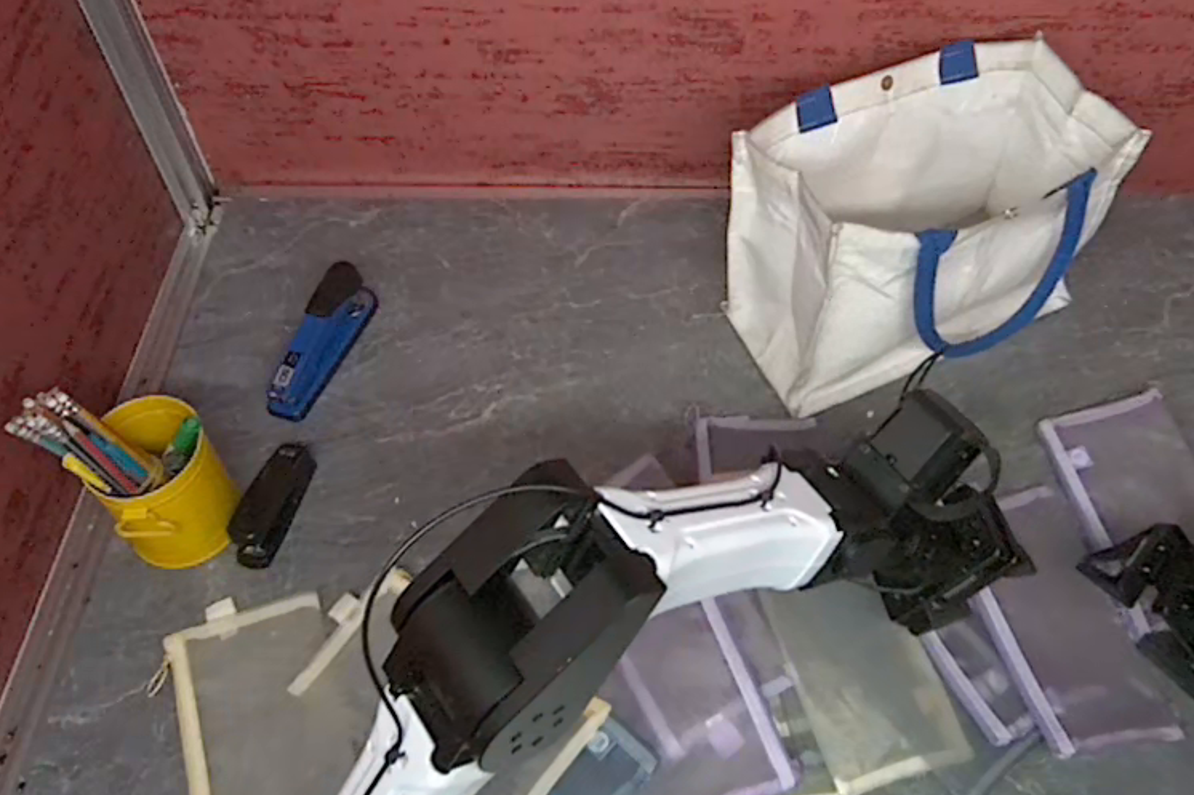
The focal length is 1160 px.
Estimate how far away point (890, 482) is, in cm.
76.2
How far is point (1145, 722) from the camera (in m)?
0.886
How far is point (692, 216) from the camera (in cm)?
121.9
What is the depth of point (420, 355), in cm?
110.0
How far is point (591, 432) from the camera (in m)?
1.052
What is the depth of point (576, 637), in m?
0.536
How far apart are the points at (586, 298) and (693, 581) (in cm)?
57.4
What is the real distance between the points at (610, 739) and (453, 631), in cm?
31.6
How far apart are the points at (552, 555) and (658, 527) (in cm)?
5.6
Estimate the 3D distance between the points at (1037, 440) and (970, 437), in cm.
29.8
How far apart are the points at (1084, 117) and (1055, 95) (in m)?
0.037
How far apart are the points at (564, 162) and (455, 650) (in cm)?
74.9
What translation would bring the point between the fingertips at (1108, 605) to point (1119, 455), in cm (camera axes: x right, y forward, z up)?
4.6, 10.3, 10.5
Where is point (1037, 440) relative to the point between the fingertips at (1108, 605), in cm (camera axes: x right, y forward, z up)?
-1.7, 13.0, 11.4
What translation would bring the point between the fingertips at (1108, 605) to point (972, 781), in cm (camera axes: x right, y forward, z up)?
-12.3, -7.1, -10.9
